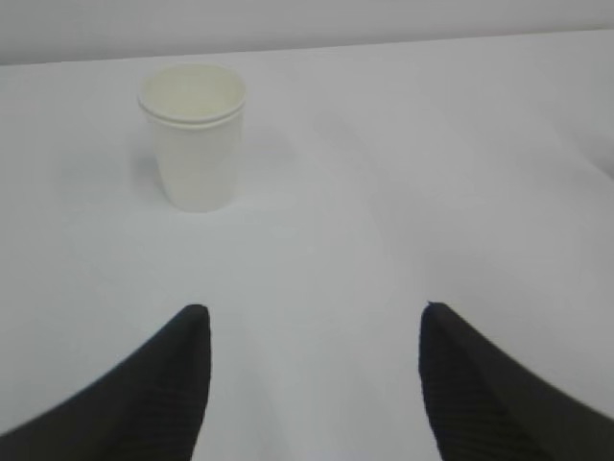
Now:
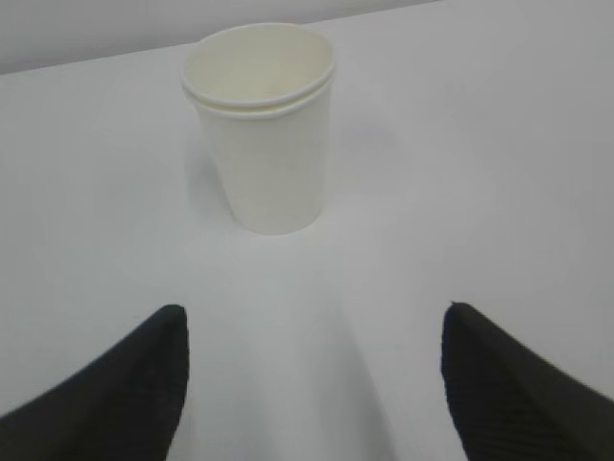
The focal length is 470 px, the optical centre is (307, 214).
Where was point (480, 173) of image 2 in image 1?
[350, 179]
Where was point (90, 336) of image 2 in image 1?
[58, 277]
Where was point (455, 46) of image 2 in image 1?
[347, 83]
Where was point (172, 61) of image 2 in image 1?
[117, 72]
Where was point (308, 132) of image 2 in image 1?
[227, 141]
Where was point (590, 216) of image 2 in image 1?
[416, 211]
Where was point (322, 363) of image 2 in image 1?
[229, 296]
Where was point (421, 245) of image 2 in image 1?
[304, 225]
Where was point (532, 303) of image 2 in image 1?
[369, 263]
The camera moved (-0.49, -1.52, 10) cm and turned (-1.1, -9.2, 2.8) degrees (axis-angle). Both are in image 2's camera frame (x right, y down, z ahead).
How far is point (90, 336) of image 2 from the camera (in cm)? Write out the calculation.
Same point in image 1: (58, 277)
Lens distortion: small
With the camera's turn undone = (58, 277) rotated by (1.1, 9.2, -2.8) degrees = (151, 273)
Shift in y = 273 - 336 = -63 px
Pixels from centre = 273 - 214 = 59 px
Depth = (focal length · move down - pixels from centre · move ahead) / shift = (470 · (-1.52) - 59 · 10) / (-63) = (-714.4 - 590) / (-63) = -1304.4 / (-63) = 20.7 cm
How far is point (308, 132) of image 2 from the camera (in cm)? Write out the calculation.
Same point in image 1: (227, 141)
Lens distortion: small
With the camera's turn undone = (227, 141) rotated by (1.1, 9.2, -2.8) degrees = (299, 135)
Shift in x = 299 - 308 = -9 px, too small to triangulate
Estimated depth ≈ 20.7 cm
